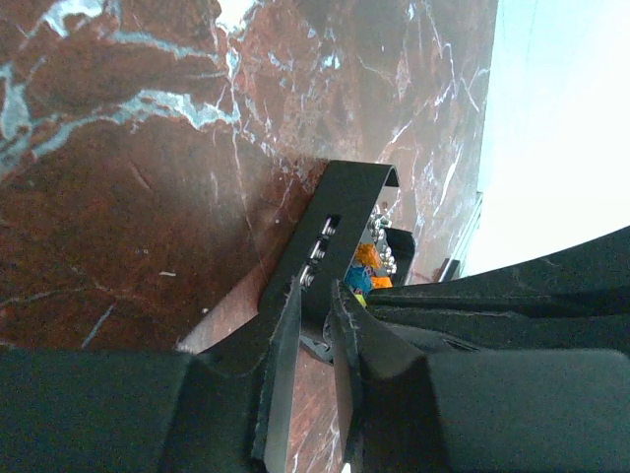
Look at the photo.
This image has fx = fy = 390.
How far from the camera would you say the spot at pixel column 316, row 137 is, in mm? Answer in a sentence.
The estimated depth of the spot at pixel column 316, row 137 from the camera is 178 mm.
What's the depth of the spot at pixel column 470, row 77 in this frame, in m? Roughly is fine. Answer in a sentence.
The distance between the lens and the spot at pixel column 470, row 77 is 0.43 m.
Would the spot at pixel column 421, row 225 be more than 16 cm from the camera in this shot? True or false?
True
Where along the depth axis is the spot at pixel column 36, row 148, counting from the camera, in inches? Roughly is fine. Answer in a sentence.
In this image, the depth of the spot at pixel column 36, row 148 is roughly 3 in.
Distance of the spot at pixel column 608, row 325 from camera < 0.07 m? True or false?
False
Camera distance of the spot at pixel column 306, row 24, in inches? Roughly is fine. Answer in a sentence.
The camera is separated from the spot at pixel column 306, row 24 by 6 in.
